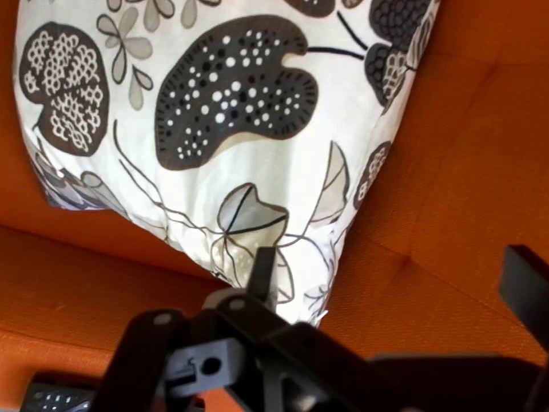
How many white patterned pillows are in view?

There is one white patterned pillow.

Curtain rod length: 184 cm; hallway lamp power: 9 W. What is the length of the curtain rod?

184 cm

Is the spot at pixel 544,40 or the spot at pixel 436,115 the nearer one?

The spot at pixel 544,40

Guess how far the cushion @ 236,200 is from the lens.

About 14.8in

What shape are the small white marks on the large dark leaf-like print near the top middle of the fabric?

They are mostly round dots.

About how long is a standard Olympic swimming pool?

An Olympic swimming pool is 50 metres long.

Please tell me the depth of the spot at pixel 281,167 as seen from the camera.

About 14.2in

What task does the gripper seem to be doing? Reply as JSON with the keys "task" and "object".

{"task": "grasping or moving", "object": "patterned pillow"}

